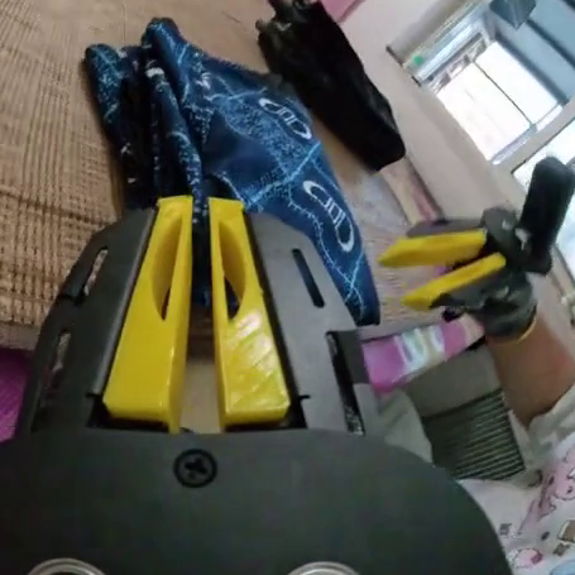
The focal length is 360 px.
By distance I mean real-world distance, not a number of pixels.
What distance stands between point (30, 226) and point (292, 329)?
0.626 feet

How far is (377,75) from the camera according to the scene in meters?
1.706

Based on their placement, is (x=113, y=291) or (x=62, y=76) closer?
(x=113, y=291)

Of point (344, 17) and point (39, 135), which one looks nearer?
point (39, 135)

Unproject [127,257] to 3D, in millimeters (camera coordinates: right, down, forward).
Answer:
(-42, -7, 88)

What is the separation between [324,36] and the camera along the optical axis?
0.626m

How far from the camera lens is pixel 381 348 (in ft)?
1.642

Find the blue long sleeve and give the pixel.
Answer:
(229, 134)

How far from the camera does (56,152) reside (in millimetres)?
215

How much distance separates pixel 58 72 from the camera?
9.50 inches

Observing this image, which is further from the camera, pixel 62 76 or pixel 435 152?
pixel 435 152

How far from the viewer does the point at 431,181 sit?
1557mm

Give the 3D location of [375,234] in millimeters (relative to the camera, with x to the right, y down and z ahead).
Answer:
(168, -94, 669)

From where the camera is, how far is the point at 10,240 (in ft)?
0.546

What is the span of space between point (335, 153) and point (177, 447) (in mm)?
759

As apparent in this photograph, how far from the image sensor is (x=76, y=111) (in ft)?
0.801

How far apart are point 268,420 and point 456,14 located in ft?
7.692

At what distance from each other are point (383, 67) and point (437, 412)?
171.3 cm
